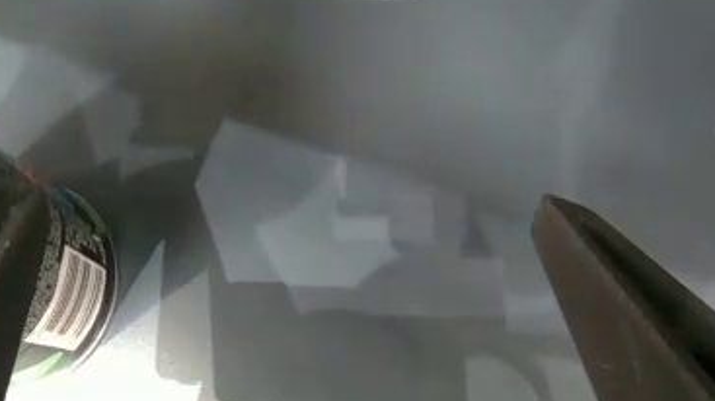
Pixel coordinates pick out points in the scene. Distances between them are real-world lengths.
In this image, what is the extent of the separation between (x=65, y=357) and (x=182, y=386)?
0.121 ft

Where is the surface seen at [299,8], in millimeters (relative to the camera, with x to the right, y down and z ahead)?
(-22, -70, 234)

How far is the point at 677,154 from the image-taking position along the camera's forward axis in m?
0.224

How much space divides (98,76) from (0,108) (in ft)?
0.127

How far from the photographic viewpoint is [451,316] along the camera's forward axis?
20.2 centimetres

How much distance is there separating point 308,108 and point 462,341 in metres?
0.093

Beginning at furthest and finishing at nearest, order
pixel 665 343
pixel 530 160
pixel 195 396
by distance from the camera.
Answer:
1. pixel 530 160
2. pixel 195 396
3. pixel 665 343

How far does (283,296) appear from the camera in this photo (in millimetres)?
201

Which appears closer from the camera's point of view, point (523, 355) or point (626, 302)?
point (626, 302)

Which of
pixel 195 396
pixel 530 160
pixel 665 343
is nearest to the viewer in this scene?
pixel 665 343

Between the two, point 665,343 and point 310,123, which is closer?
point 665,343

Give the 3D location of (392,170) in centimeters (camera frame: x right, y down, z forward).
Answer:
(1.0, -1.0, 21.7)

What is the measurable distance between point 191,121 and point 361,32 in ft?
0.224

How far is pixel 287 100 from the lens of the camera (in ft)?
0.731

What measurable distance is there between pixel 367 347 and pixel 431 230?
0.043 m

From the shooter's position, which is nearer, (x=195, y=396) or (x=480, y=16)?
(x=195, y=396)

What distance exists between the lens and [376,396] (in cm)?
19.3

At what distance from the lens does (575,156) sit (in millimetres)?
221

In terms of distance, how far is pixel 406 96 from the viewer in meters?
0.225

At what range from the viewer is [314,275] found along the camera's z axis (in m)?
0.204

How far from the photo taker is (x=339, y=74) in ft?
0.743

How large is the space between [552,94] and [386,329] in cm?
9.8

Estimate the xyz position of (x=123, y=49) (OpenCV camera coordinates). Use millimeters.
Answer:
(-87, -56, 227)
